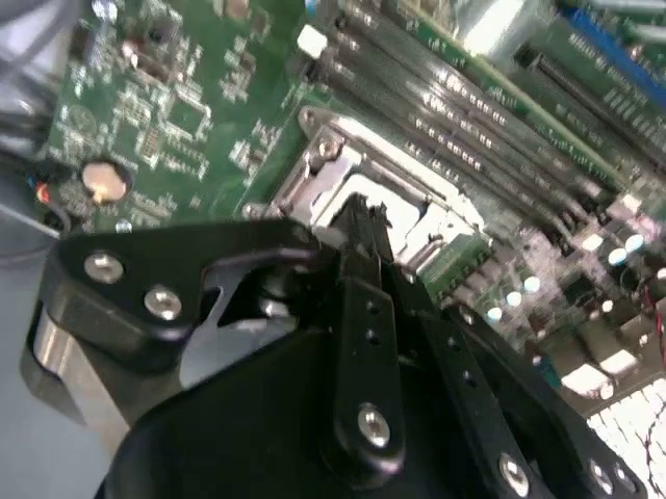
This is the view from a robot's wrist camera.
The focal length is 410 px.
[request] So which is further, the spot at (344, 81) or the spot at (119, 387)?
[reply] the spot at (344, 81)
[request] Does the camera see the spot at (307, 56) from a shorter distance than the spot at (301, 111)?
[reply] yep
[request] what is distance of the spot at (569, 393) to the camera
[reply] 23.8cm
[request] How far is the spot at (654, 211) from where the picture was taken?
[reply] 19.2cm
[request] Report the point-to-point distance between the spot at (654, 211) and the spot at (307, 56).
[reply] 17.4cm
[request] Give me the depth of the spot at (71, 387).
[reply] 7.0cm
